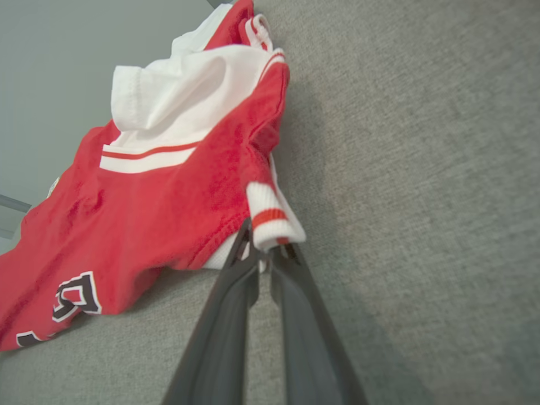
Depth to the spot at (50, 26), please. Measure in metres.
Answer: around 0.497 meters
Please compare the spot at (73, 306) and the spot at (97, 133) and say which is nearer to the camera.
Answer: the spot at (73, 306)
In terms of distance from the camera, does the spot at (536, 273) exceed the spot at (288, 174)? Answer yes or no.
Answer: no
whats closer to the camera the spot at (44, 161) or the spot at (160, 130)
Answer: the spot at (160, 130)
